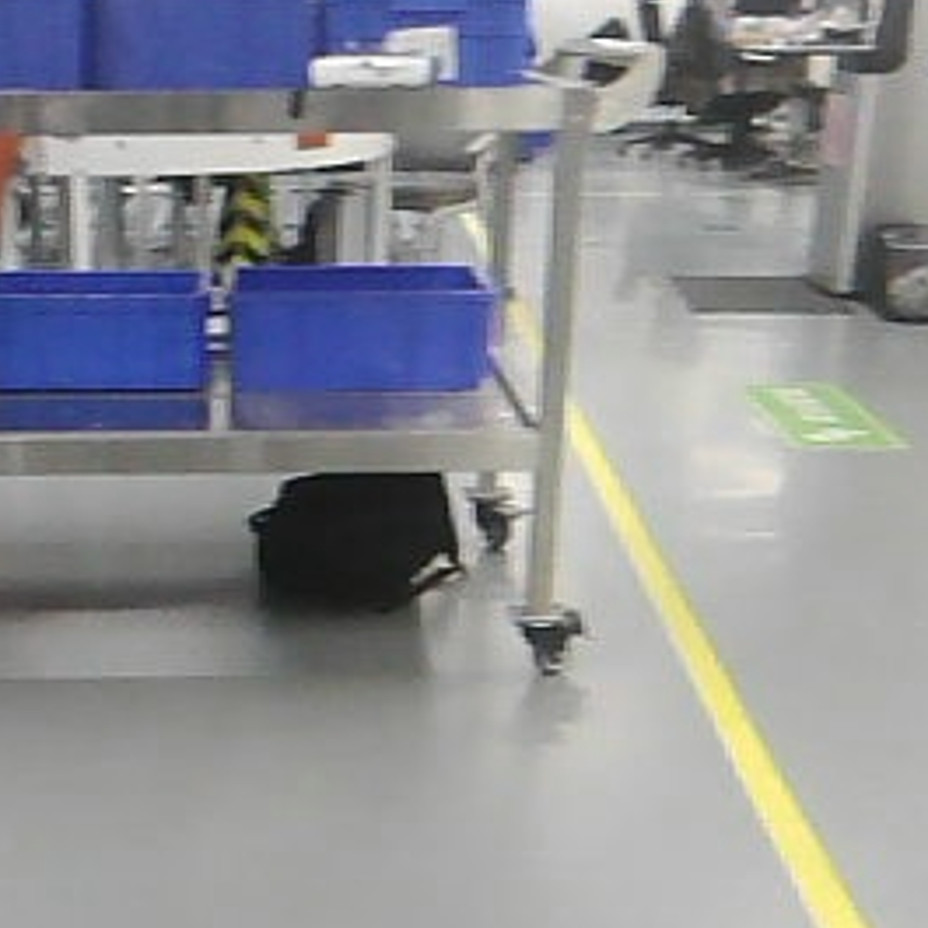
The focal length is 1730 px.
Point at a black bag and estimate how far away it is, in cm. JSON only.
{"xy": [348, 537], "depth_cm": 296.7}
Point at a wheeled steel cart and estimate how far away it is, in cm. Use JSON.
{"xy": [64, 113], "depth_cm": 246.1}
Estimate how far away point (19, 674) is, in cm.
272.5
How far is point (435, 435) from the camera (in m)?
2.583
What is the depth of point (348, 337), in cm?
290.2
